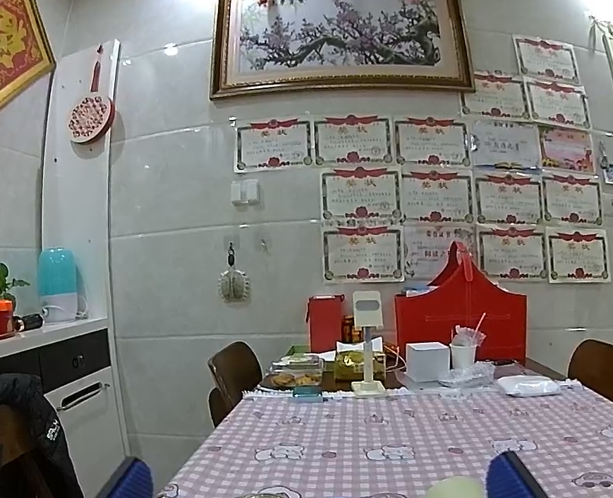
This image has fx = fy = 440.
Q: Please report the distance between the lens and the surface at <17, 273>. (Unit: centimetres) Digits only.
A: 142.7
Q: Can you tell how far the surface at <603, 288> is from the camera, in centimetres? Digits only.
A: 139.2
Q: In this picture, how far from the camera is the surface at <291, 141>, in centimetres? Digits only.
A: 154.8
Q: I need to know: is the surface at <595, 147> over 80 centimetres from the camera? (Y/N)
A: Y
